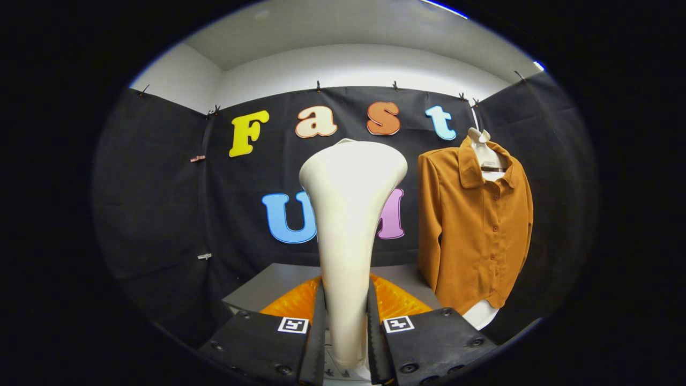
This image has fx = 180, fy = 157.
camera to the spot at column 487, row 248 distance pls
359 mm.

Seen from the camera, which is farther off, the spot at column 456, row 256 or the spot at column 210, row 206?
The spot at column 210, row 206.

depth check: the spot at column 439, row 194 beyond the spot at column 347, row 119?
No.

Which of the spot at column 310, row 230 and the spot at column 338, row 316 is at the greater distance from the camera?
The spot at column 310, row 230.

